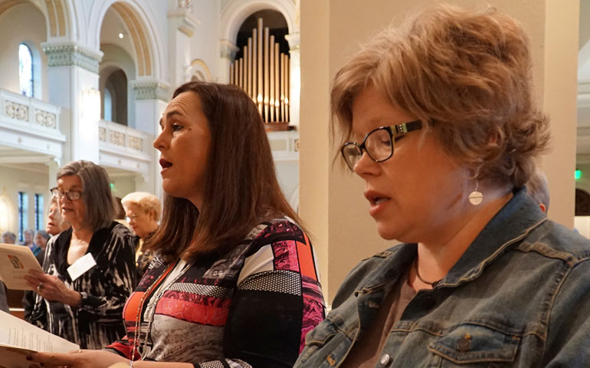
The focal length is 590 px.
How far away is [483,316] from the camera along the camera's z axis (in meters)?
0.90

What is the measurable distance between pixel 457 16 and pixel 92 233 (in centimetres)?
265

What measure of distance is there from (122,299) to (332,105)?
7.00ft

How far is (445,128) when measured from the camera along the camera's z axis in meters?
1.00

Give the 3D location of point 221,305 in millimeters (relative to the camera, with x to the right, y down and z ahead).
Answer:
(-200, 332, 1626)

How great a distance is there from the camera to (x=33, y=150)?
41.3 ft

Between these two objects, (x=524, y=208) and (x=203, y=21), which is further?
(x=203, y=21)

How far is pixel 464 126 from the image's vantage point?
995 millimetres

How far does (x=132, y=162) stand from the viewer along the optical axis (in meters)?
16.3

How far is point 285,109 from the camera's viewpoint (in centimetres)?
1895

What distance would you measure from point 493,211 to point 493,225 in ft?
0.14

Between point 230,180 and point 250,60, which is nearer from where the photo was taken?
point 230,180

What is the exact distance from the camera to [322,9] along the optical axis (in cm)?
266

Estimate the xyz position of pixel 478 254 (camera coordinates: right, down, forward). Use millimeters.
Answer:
(305, 118, 988)

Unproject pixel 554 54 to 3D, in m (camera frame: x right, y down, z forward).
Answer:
(1.10, -0.55, 2.52)

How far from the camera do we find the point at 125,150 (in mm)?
15719

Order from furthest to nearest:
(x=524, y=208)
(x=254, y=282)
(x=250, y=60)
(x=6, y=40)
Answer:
(x=250, y=60) > (x=6, y=40) > (x=254, y=282) > (x=524, y=208)

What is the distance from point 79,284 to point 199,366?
166 centimetres

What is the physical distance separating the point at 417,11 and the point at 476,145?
0.30 m

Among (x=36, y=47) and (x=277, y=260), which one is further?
(x=36, y=47)

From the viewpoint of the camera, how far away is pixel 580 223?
1209 cm

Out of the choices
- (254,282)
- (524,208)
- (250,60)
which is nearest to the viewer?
(524,208)

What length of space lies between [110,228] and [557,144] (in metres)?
2.27
